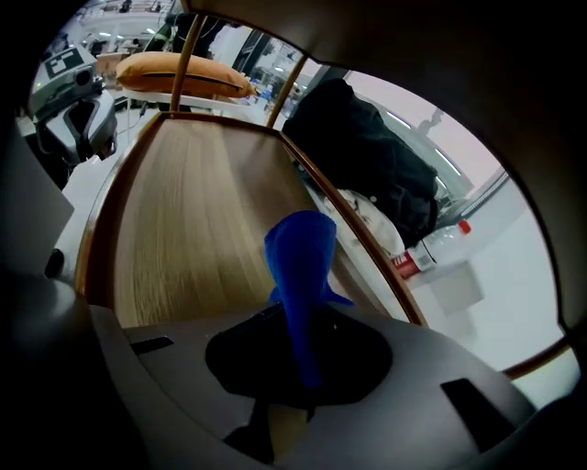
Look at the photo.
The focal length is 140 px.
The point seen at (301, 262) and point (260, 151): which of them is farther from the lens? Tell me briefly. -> Point (260, 151) is further.
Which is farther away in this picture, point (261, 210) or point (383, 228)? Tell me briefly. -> My answer is point (383, 228).
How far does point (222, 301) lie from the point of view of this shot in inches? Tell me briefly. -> The camera is 3.3 inches from point (222, 301).
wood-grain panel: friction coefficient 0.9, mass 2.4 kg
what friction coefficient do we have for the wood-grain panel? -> 0.9
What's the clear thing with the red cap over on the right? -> It's a plastic bottle with a red label.
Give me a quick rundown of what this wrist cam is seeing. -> The camera looks over a wood-grain surface with a raised brown rim and thin upright posts, with a bright blue object in front of the gripper. To the right there's a dark bundle and a bottle on a white surface. The background looks like a bright indoor workspace with equipment and an orange cushion-like item.
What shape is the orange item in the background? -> It's a plump, elongated pillow shape with rounded sides.
